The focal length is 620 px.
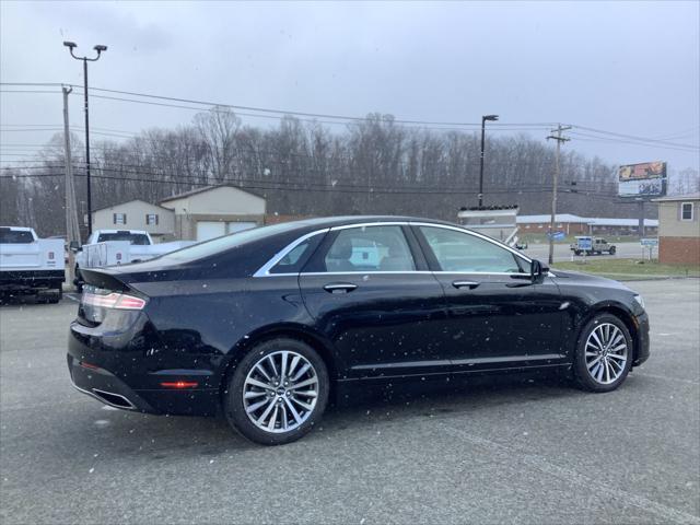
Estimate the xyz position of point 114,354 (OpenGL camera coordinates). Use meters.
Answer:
(-1.52, -0.60, -4.00)

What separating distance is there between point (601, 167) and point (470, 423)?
267 ft

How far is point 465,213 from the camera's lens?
26297 millimetres

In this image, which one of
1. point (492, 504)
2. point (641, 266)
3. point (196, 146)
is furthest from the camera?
point (196, 146)

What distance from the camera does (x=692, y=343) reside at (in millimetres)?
8648

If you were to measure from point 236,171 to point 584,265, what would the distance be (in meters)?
28.8

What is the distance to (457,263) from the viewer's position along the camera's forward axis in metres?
5.11

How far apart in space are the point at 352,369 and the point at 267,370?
64 cm

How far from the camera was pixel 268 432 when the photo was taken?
4.24 meters

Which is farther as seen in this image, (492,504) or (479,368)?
(479,368)

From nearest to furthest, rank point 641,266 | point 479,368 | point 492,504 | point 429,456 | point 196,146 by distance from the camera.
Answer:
point 492,504
point 429,456
point 479,368
point 641,266
point 196,146

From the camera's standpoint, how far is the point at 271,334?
4.27 m

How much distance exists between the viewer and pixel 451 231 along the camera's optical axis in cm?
517

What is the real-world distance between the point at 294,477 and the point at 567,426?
87.6 inches

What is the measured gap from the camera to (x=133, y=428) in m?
4.74

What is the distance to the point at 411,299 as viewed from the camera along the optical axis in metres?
4.70

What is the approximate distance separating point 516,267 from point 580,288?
27.6 inches

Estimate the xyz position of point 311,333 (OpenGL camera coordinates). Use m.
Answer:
(-0.27, -0.49, -4.34)

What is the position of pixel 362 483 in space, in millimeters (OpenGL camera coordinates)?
(74, -1306, -3654)

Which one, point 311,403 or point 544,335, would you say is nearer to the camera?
point 311,403

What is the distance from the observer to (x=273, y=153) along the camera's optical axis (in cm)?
5028

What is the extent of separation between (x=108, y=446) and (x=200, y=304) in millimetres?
1244

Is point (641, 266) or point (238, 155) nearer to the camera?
point (641, 266)
